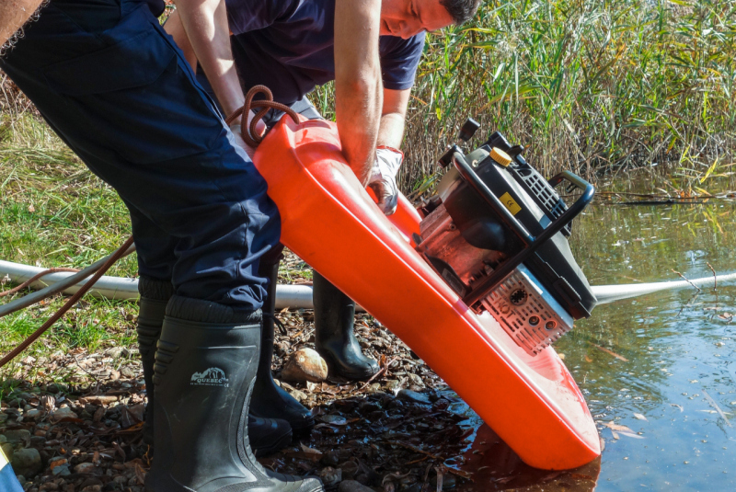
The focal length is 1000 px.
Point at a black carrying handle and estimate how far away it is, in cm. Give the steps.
Location: (517, 225)
Opposite edges: (464, 297), (572, 174)
Span in the image = √((572 − 464)² + (297 − 174)²) = 164 px
Real span ≈ 30.7 cm
Depth = focal length × real span ÷ span in the image = 1000 × 30.7 ÷ 164 = 187.2 cm
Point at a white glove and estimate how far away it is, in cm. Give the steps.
Location: (385, 177)
Opposite edges: (385, 213), (386, 147)
Span in the image = √((386 − 385)² + (213 − 147)²) = 66 px
Real span ≈ 14.5 cm
Depth = focal length × real span ÷ span in the image = 1000 × 14.5 ÷ 66 = 219.7 cm
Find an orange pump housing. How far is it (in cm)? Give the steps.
Location: (419, 300)
Opposite edges: (262, 143), (585, 463)
Span in the image = √((585 − 262)² + (463 − 143)²) = 455 px
Real span ≈ 82.8 cm
Depth = focal length × real span ÷ span in the image = 1000 × 82.8 ÷ 455 = 182.0 cm
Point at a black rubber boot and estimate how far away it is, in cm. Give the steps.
Location: (265, 381)
Opposite edges: (261, 259), (294, 432)
Span in the image = √((294 − 261)² + (432 − 259)²) = 176 px
Real span ≈ 35.2 cm
Depth = focal length × real span ÷ span in the image = 1000 × 35.2 ÷ 176 = 200.0 cm
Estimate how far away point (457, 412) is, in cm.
210.2
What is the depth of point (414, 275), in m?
1.792
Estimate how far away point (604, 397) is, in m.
2.114
